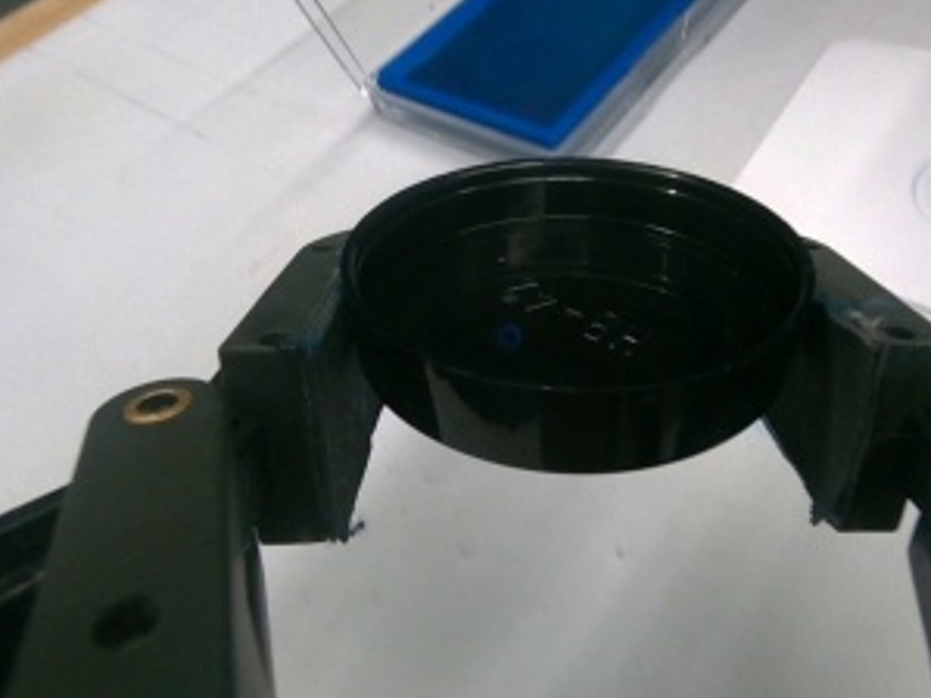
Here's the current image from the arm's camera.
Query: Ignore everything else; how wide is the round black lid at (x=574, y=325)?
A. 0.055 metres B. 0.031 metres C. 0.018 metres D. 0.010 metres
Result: A
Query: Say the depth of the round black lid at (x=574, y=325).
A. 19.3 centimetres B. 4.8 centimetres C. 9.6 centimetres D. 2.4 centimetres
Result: C
